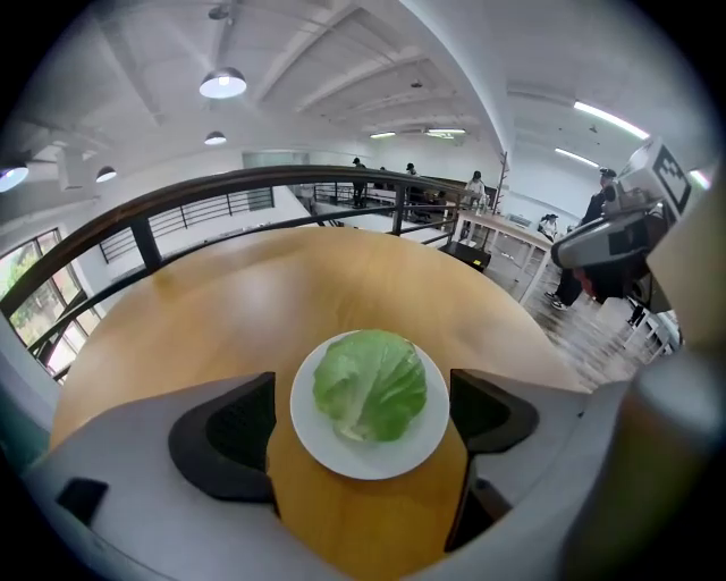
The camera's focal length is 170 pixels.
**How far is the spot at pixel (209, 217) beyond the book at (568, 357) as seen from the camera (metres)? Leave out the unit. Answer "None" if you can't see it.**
None

**Who is nearer to the camera, the small white dish or the spot at pixel (269, 285)? Answer "None" if you can't see it.**
small white dish

**Between the spot at pixel (401, 238) and the spot at pixel (473, 346), what's closest to the camera?**
spot at pixel (473, 346)

**Is the spot at pixel (449, 257) nearer to the point the photo was taken from than the spot at pixel (218, 362)?**
no

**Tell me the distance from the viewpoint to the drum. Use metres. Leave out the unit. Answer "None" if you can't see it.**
None

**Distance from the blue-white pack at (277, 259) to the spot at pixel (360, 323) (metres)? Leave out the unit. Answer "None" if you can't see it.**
None

